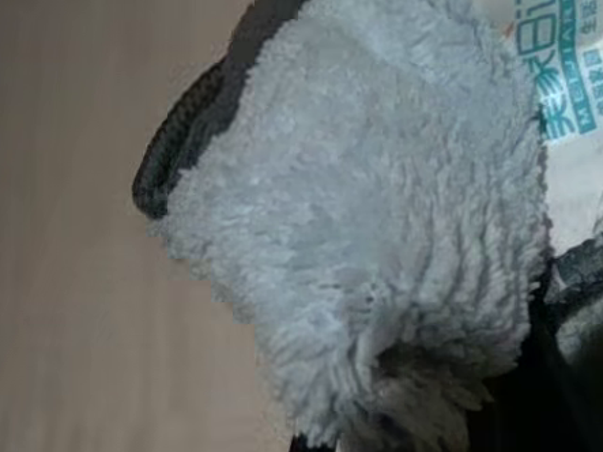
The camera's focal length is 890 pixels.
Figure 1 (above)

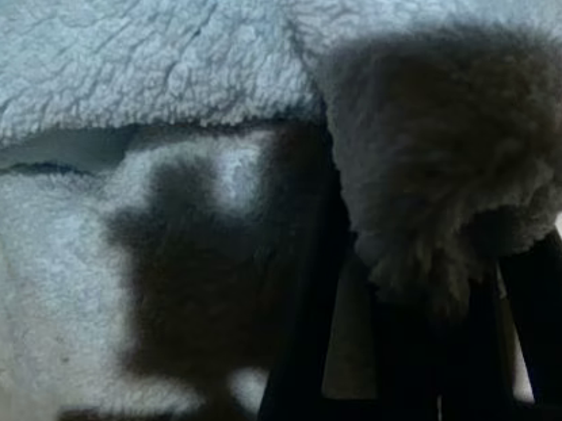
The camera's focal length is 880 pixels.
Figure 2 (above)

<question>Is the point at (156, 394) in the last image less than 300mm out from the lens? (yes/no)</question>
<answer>Yes</answer>
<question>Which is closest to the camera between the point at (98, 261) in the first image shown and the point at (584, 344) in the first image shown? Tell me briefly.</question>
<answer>Should be the point at (584, 344) in the first image shown.</answer>
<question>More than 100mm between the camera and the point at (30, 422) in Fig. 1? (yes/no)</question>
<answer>Yes</answer>
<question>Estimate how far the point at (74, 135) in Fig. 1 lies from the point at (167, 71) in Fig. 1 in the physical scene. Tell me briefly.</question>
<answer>Around 28mm, point to point.</answer>
